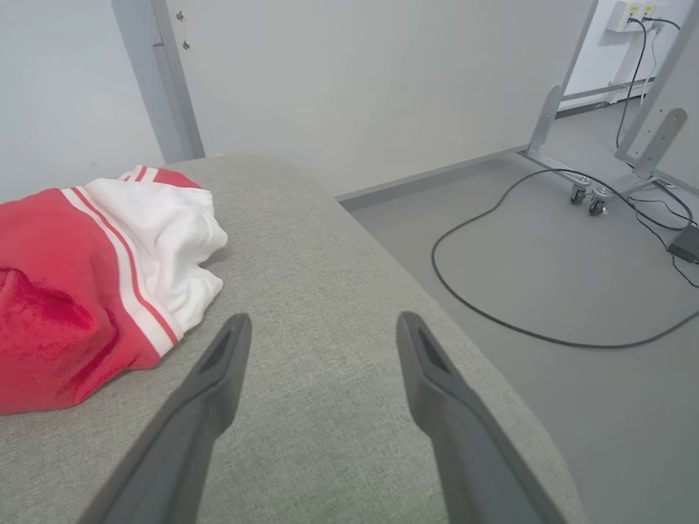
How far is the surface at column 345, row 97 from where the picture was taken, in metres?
About 0.695 m
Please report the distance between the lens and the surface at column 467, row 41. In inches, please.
About 30.3 in
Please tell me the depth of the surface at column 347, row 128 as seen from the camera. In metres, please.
About 0.744 m
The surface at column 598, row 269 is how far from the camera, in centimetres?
About 85.3 cm
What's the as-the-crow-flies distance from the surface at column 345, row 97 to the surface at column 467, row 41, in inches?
About 12.0 in
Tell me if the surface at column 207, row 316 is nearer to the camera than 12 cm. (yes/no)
No
